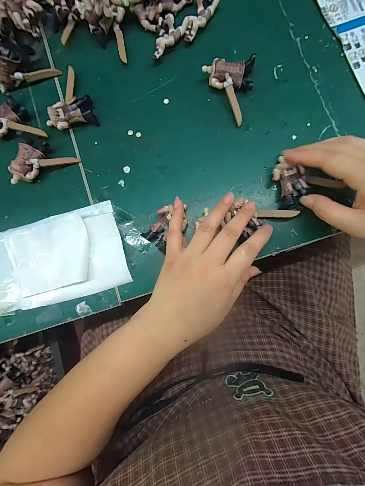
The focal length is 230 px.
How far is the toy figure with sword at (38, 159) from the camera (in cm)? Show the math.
Endpoints: (10, 162), (79, 162)
Actual size ~ 8.6 cm
Apparent size = 79 - 10 = 69 px
Depth = focal length * actual size / apparent size = 230 * 8.6 / 69 = 28.7 cm
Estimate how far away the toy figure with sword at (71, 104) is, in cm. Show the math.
Endpoints: (68, 65), (68, 129)
Actual size ~ 7.9 cm
Apparent size = 129 - 65 = 64 px
Depth = focal length * actual size / apparent size = 230 * 7.9 / 64 = 28.4 cm
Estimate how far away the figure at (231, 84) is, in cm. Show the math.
Endpoints: (238, 61), (238, 127)
Actual size ~ 7.9 cm
Apparent size = 127 - 61 = 66 px
Depth = focal length * actual size / apparent size = 230 * 7.9 / 66 = 27.5 cm
